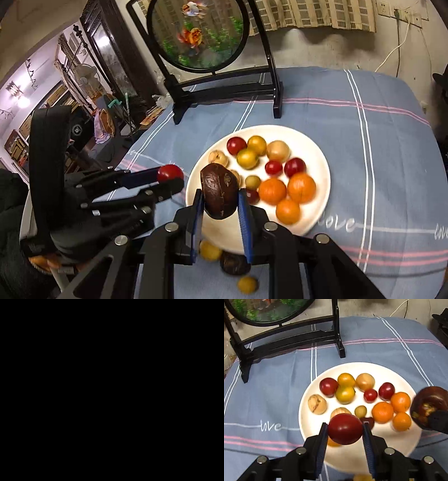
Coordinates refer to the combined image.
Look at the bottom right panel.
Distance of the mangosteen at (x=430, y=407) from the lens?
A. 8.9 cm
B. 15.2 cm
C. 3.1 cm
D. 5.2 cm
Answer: A.
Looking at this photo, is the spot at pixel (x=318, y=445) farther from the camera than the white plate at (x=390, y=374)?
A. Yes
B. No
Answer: B.
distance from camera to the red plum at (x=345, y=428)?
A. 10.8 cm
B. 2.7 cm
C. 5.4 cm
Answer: A.
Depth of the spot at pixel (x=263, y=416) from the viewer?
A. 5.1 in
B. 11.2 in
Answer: B.
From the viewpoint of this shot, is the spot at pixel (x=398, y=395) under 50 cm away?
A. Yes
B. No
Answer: A.
